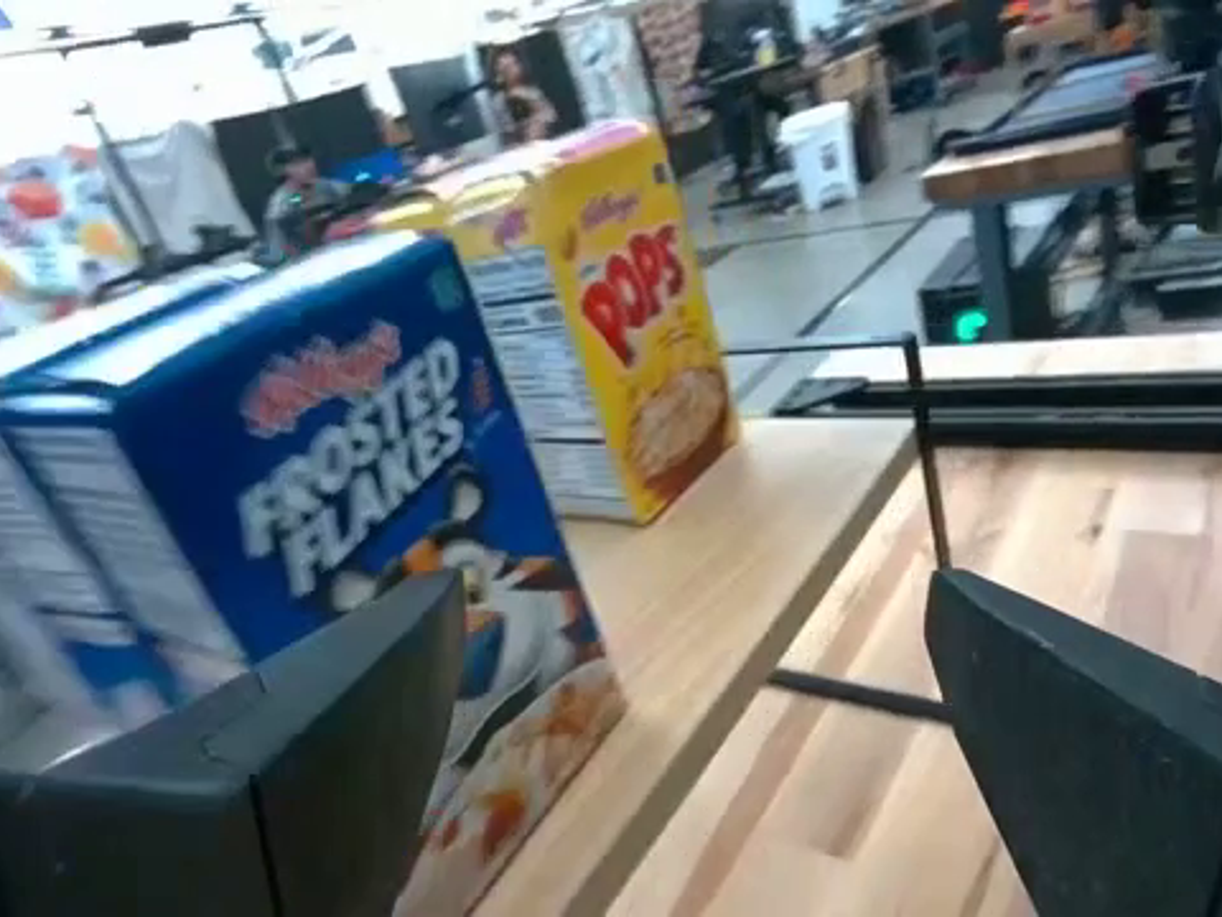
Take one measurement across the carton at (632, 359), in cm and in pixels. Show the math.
Real span ≈ 13.0 cm
Edge pixels: (502, 158), (704, 470)
Apparent span = √((704 - 502)² + (470 - 158)²) = 372 px
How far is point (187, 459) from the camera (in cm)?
12.1
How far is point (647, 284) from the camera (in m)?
0.284
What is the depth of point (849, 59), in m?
5.045
